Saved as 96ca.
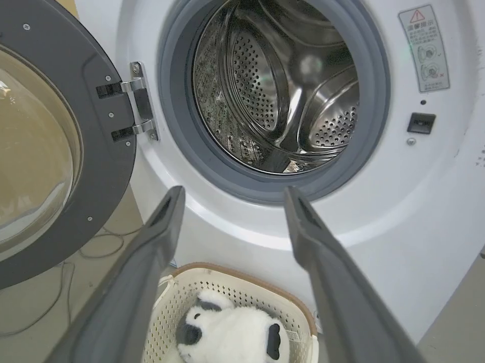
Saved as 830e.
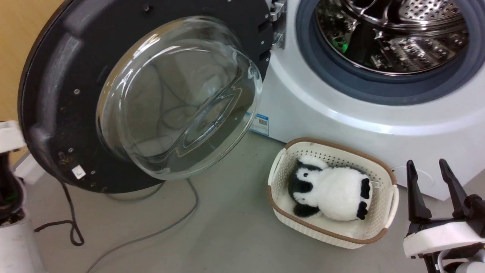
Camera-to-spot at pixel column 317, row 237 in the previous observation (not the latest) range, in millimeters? Its depth is about 87 millimeters.
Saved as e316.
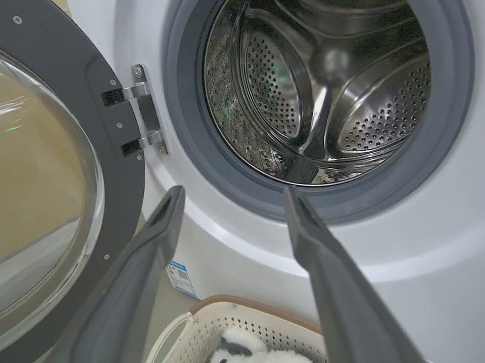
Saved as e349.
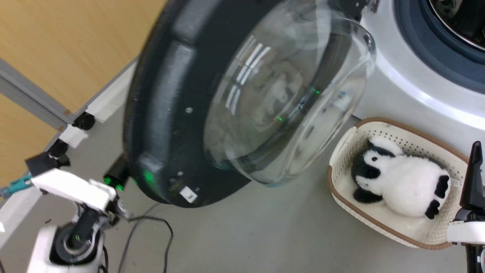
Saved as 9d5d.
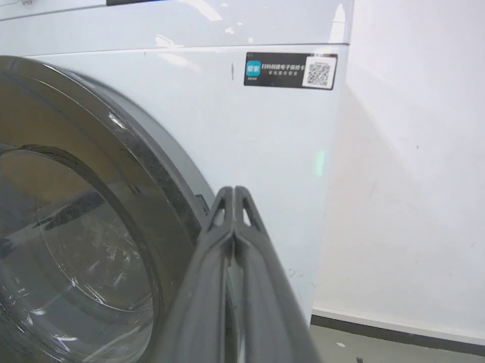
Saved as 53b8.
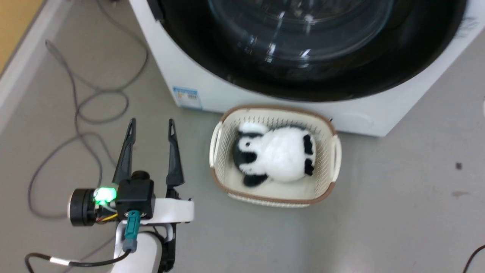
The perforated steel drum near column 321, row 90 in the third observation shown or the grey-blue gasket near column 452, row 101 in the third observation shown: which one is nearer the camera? The grey-blue gasket, by the look of it.
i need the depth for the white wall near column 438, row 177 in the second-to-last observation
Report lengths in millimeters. About 656 millimeters.
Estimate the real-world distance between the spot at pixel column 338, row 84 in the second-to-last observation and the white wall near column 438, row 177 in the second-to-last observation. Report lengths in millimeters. Roughly 655 millimeters.
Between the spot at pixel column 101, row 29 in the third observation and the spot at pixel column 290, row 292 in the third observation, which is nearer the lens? The spot at pixel column 101, row 29 in the third observation, I think.
